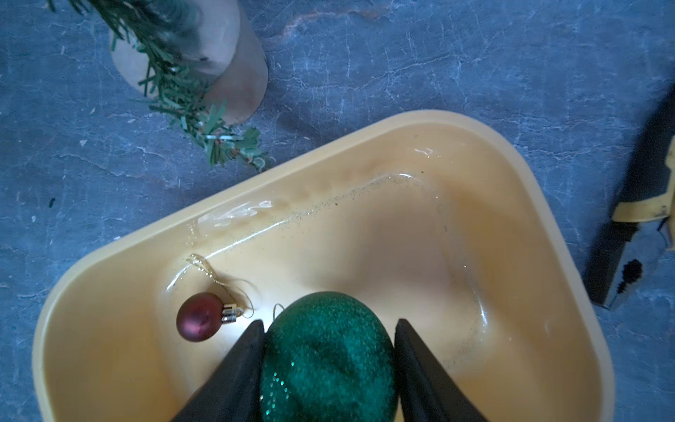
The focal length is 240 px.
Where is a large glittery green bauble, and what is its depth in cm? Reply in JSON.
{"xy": [327, 378], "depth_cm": 7.0}
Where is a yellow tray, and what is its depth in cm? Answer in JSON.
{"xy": [406, 217], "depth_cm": 16.6}
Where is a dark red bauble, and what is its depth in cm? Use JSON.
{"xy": [200, 312], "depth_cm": 15.0}
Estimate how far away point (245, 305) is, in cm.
16.8
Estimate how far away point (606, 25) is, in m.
0.167
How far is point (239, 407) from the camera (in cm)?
6.6
